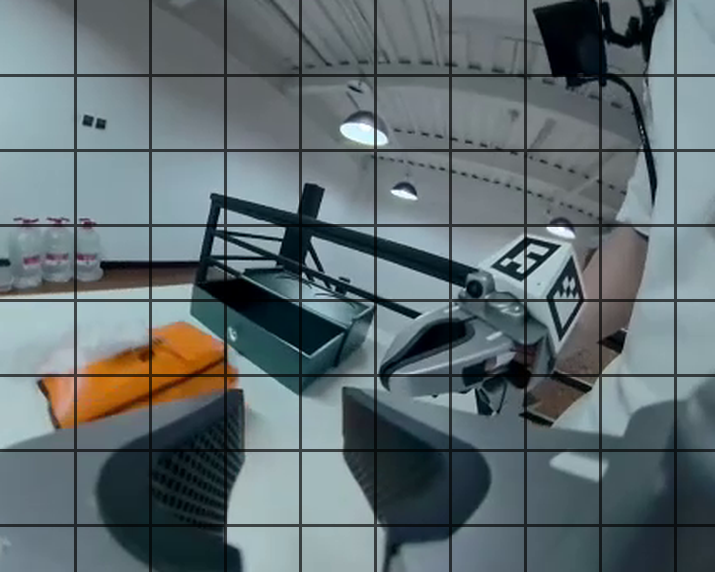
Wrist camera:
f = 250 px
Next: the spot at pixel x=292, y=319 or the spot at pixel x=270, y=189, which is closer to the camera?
Comparing how far the spot at pixel x=292, y=319 and the spot at pixel x=270, y=189 are from the camera, the nearer is the spot at pixel x=292, y=319.
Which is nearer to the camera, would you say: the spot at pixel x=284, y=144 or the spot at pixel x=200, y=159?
Of the spot at pixel x=284, y=144 and the spot at pixel x=200, y=159, the lower depth value goes to the spot at pixel x=200, y=159.
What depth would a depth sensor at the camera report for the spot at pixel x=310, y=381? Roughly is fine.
Seen from the camera, the spot at pixel x=310, y=381 lies at a depth of 1 ft.
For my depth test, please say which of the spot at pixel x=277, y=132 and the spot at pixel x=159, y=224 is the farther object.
From the camera's viewpoint, the farther of the spot at pixel x=277, y=132 and the spot at pixel x=159, y=224 is the spot at pixel x=277, y=132.
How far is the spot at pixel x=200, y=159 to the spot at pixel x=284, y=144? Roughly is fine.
Measured in 3D, the distance from the spot at pixel x=200, y=159 to the spot at pixel x=284, y=144 is 5 ft.
